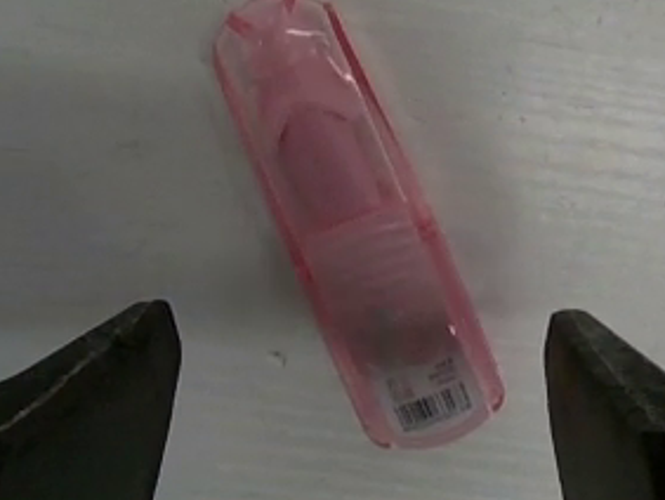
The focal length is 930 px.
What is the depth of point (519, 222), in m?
0.165
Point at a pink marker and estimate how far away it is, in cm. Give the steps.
Location: (350, 220)
Edges: (286, 246), (421, 189)
Apparent size = √((421 − 286)² + (246 − 189)²) = 147 px
Physical size ≈ 2.4 cm
Depth = focal length × physical size / apparent size = 930 × 2.4 / 147 = 15.2 cm
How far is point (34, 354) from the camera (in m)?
0.169
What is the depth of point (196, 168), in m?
0.156
